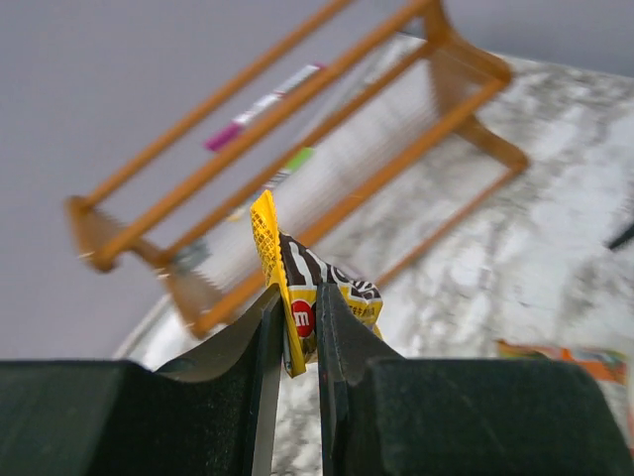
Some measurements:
What depth does the camera see the yellow snack packet at (298, 272) at? [centimeters]
13.8

Say the depth of the surface at (344, 134). [centimeters]
71.0

Straight-line distance, the yellow snack packet at (298, 272) to the surface at (364, 260)? [centimeters]
46.6

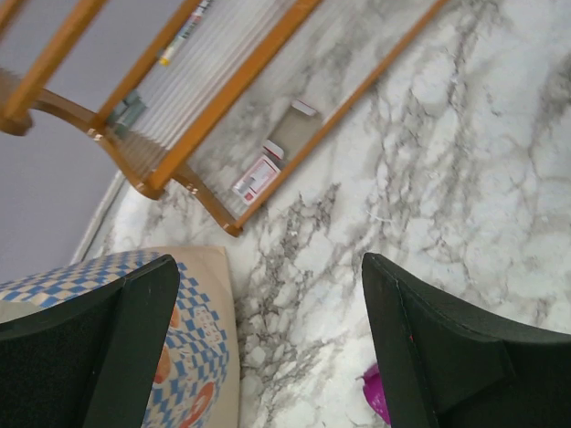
What depth does the camera see the surface at (3, 186) at? [centimeters]
49.1

Say the depth of the wooden rack at (174, 131). [centimeters]
39.2

Straight-line distance, the wooden rack at (174, 131) to the surface at (45, 163)? [centimeters]
26.7

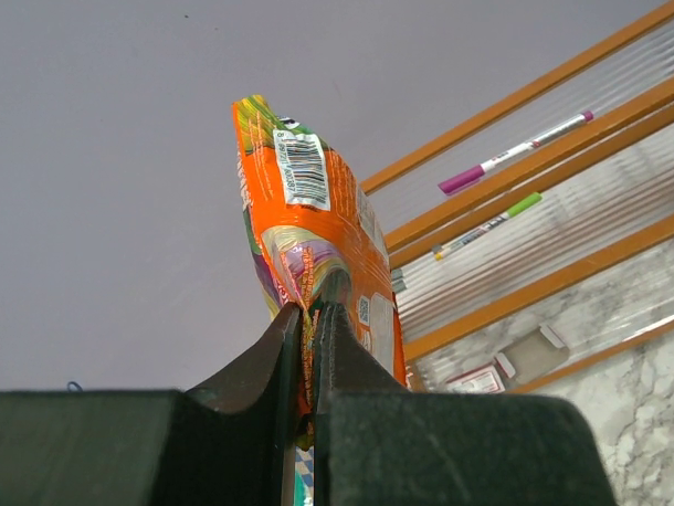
What depth does the camera see the surface at (633, 197) at? [centimeters]
60.7

Say the depth of the orange packet at (307, 214). [centimeters]
14.8

Straight-line distance, the surface at (269, 252) to the orange packet at (307, 214)? [centimeters]
1.8

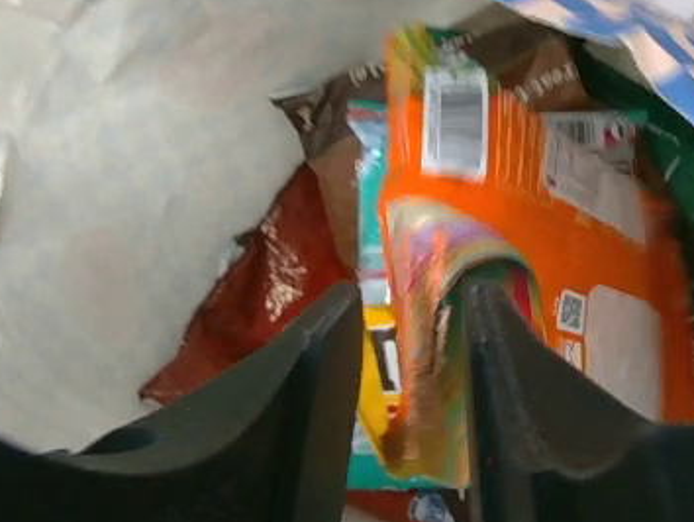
What depth does the camera see the paper bag at (49, 112) at? [centimeters]
31.8

Say the depth of the surface at (95, 297). [centimeters]
34.4

Straight-line distance, the paper bag at (49, 112) to the surface at (120, 377)? [centimeters]
11.3

